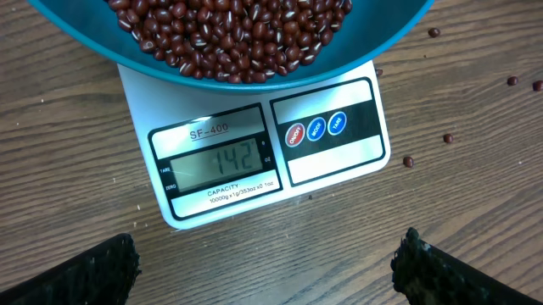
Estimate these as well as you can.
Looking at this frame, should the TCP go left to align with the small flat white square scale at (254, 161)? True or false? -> true
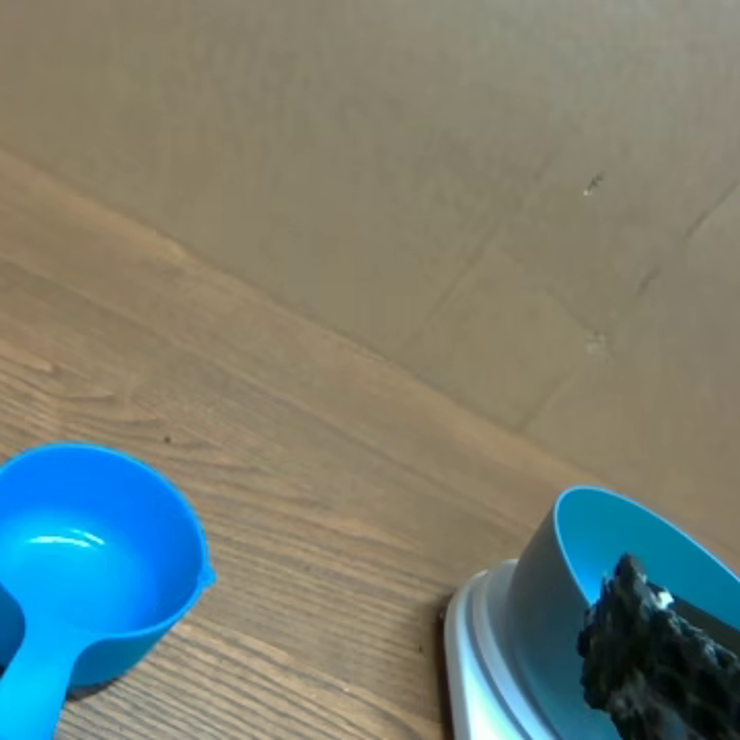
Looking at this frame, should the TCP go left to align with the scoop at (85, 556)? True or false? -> true
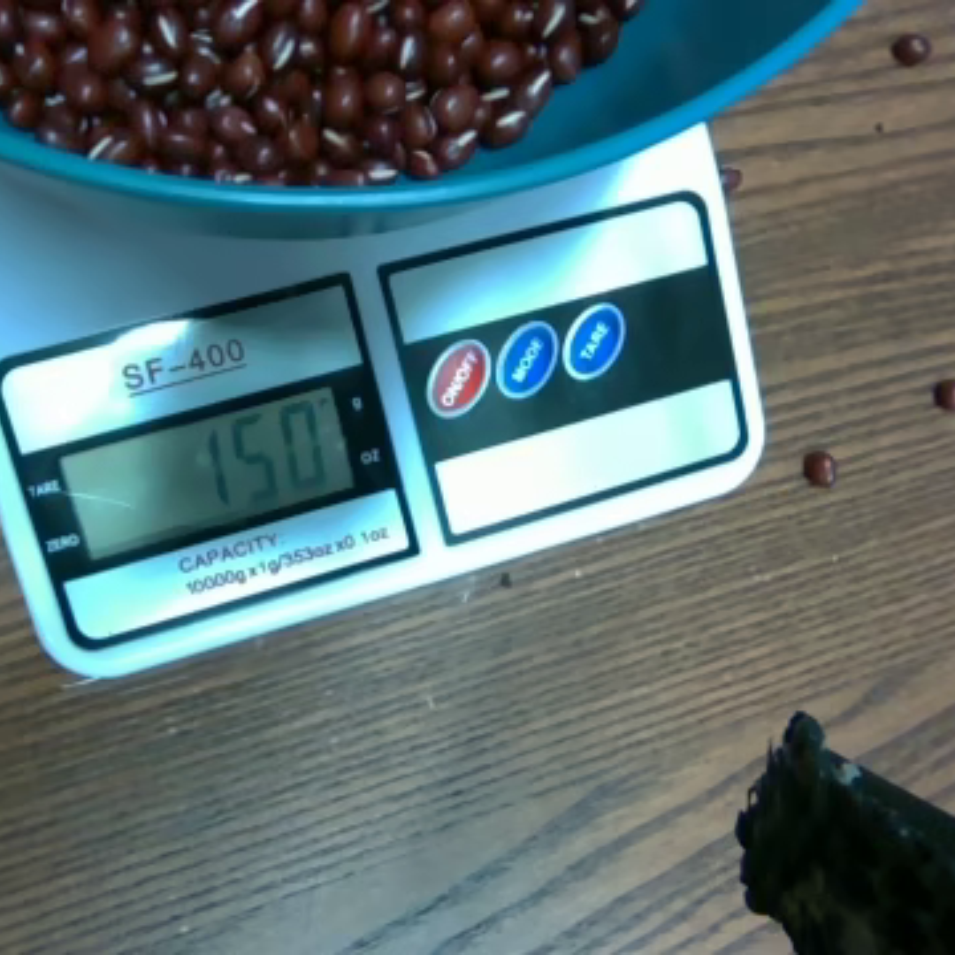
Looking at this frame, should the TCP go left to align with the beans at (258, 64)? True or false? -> true
